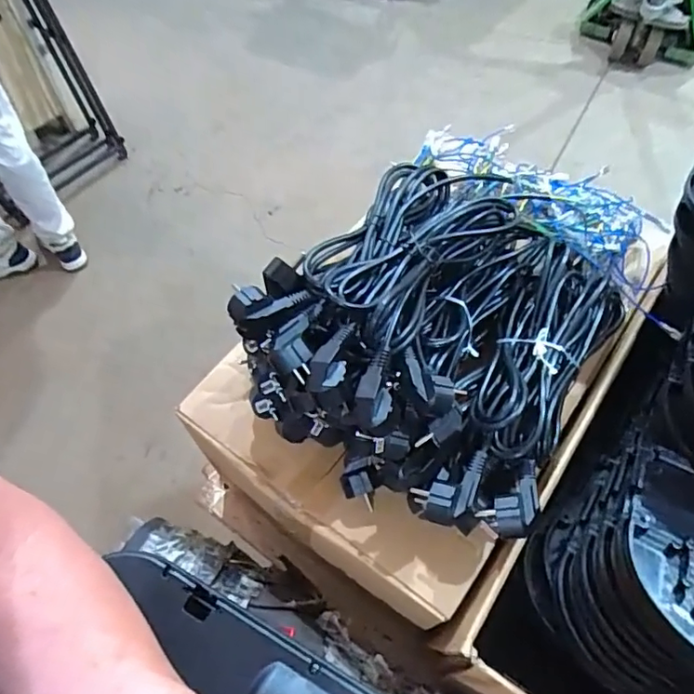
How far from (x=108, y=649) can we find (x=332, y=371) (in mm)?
250

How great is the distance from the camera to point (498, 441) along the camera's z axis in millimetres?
489

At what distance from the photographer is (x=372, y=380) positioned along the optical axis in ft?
1.433

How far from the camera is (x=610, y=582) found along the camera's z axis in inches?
16.77

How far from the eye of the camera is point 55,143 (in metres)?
2.261

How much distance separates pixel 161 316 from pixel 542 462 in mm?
1579

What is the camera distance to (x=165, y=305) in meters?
1.861

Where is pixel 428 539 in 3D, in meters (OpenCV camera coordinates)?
(0.077, 0.181, 0.513)

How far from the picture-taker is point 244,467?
550mm

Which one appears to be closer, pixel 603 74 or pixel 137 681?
pixel 137 681

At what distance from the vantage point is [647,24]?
2.090 m

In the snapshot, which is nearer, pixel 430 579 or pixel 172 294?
pixel 430 579

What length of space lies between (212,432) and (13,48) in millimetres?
2132

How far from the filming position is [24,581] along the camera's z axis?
14.42 inches

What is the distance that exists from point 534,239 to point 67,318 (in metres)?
1.646

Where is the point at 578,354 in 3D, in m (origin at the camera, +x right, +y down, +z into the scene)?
(0.229, 0.008, 0.540)

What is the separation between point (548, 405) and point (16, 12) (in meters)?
2.329

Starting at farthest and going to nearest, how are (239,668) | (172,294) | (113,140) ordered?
(113,140) → (172,294) → (239,668)

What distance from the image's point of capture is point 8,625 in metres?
0.361

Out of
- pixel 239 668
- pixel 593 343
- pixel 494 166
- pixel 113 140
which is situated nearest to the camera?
pixel 239 668

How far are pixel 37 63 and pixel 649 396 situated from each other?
236.8 cm

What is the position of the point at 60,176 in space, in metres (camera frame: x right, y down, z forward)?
(-1.166, -0.696, 2.221)

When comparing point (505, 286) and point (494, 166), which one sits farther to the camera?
point (494, 166)
